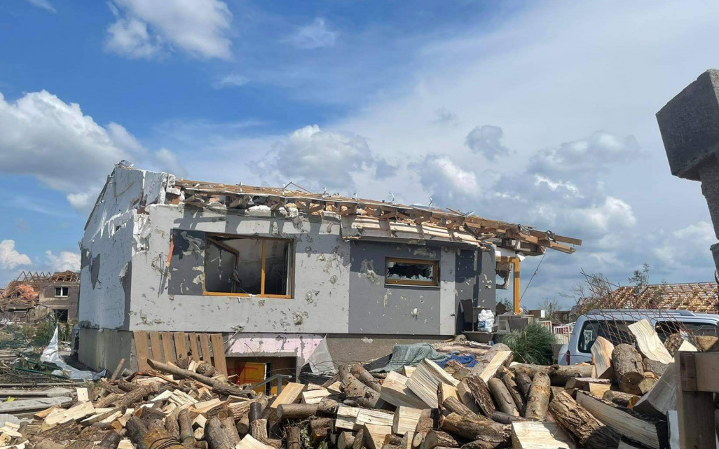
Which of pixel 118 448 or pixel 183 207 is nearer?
pixel 118 448

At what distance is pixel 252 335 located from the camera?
13.1 meters

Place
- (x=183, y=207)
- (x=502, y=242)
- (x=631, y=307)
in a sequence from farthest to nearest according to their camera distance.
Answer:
1. (x=502, y=242)
2. (x=183, y=207)
3. (x=631, y=307)

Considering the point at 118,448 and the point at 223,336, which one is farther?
the point at 223,336

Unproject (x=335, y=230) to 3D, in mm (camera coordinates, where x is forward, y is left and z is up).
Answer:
(13750, 545, -145)

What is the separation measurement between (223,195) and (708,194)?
10.7 metres

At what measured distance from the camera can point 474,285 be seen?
1509cm

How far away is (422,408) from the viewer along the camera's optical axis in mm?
5649

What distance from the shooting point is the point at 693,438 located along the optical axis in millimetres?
3229

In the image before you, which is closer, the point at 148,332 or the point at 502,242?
the point at 148,332

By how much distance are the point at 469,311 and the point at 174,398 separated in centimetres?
781

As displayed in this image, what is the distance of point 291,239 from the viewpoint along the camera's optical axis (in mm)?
13484

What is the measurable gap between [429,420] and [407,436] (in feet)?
0.79

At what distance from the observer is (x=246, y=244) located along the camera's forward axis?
1712 centimetres

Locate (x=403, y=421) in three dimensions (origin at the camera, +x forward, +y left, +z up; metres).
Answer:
(5.38, -0.39, -1.74)

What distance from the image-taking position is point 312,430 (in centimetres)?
632

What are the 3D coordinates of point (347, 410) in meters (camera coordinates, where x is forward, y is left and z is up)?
(6.04, 0.12, -1.85)

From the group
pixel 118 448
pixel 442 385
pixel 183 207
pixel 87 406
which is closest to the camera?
pixel 442 385

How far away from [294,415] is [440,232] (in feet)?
28.3

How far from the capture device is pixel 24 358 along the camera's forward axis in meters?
17.6

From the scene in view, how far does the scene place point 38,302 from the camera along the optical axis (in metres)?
39.8

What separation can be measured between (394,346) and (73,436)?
6.57 metres

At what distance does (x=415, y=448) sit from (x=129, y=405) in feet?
18.1
